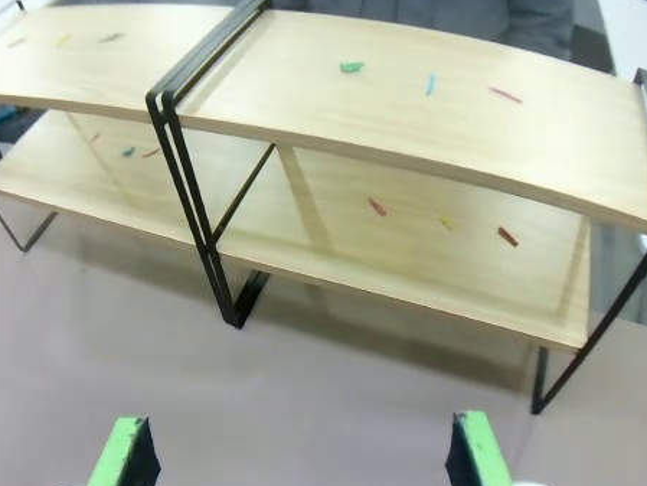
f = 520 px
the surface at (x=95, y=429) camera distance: 58.2 centimeters
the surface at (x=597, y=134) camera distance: 37.7 centimeters
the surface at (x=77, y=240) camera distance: 77.8 centimeters
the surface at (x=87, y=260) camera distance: 75.1 centimeters
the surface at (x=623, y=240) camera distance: 163.2 centimeters
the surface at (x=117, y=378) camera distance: 62.5 centimeters
